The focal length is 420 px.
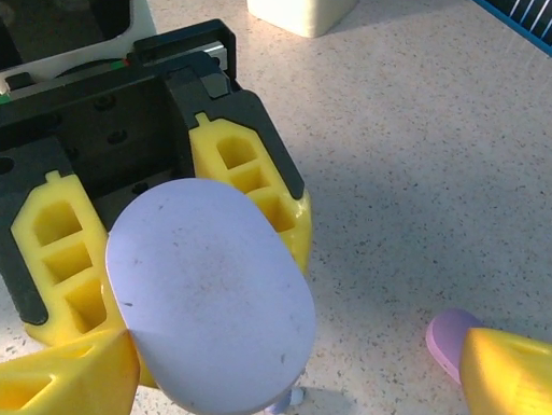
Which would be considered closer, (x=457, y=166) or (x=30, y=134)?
(x=30, y=134)

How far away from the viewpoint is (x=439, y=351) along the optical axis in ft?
0.97

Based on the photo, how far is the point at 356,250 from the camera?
0.36m

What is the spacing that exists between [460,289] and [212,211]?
0.977 ft

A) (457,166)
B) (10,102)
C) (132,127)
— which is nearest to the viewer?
(10,102)

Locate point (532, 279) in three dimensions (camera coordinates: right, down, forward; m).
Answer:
(0.214, 0.060, 0.343)

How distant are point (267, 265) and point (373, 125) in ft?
1.21

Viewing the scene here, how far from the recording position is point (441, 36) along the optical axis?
1.701 feet

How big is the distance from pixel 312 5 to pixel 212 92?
40.5 cm

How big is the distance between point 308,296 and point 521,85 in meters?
0.49

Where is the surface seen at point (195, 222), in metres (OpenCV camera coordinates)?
(-0.019, 0.004, 0.101)

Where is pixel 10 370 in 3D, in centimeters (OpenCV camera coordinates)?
(-4.6, 2.8, 7.5)

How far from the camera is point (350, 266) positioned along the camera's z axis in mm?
355

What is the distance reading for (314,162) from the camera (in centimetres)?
41.5

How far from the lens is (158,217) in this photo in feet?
0.33

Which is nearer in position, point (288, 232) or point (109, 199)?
point (288, 232)

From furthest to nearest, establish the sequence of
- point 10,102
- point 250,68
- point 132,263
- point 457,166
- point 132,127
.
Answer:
point 250,68, point 457,166, point 132,127, point 10,102, point 132,263

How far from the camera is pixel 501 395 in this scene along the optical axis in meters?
0.07

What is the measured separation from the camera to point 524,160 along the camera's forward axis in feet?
1.34

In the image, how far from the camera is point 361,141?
0.43m

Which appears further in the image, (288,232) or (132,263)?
(288,232)

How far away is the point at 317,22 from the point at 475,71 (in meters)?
0.20
